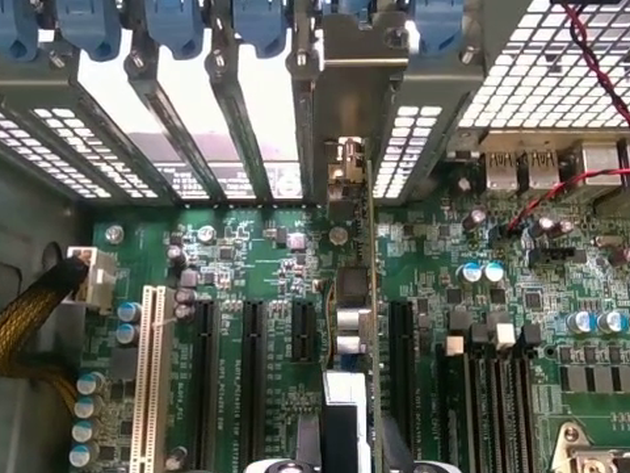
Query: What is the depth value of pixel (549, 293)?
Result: 22.3 cm
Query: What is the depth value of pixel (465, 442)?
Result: 20.4 cm
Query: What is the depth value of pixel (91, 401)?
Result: 20.7 cm
